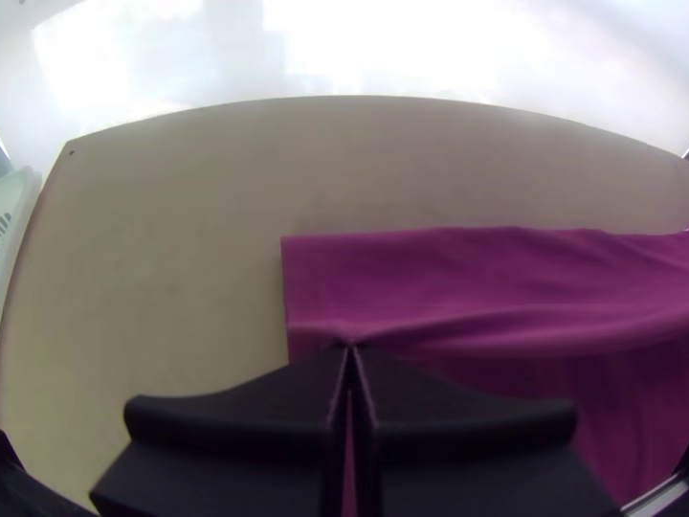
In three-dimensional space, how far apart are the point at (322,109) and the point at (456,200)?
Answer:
14.5 cm.
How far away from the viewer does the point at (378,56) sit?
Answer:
31.6 cm.
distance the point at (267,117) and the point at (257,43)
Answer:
11.7 cm.
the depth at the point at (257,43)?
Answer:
29.7 cm.
